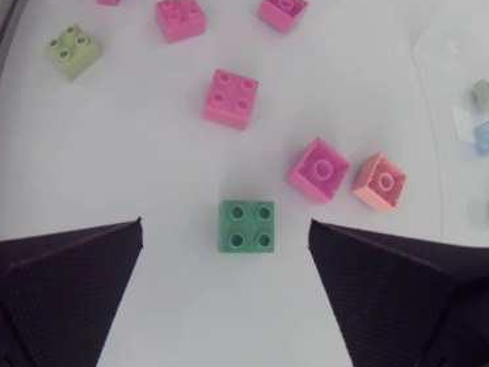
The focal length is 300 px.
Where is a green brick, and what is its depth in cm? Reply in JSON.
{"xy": [247, 224], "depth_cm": 17.2}
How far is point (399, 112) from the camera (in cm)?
24.2
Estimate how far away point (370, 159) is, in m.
0.21
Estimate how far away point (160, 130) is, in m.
0.20
